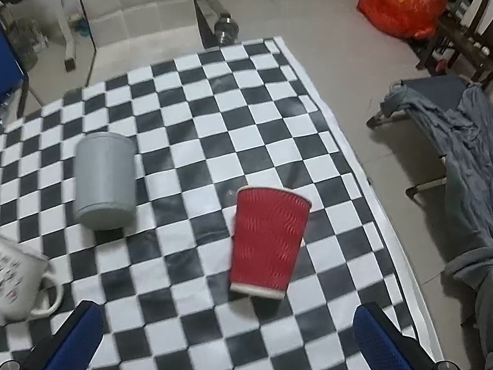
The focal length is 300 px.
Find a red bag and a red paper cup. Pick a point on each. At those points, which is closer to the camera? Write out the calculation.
Red bag: pixel (400, 11), depth ≈ 142.6 cm
Red paper cup: pixel (272, 217), depth ≈ 31.2 cm
Depths: 31.2 < 142.6
Answer: red paper cup
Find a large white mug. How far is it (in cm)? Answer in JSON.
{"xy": [10, 272], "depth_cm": 28.4}
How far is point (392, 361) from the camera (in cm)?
7.9
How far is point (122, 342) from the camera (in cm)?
33.6
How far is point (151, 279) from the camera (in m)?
0.366
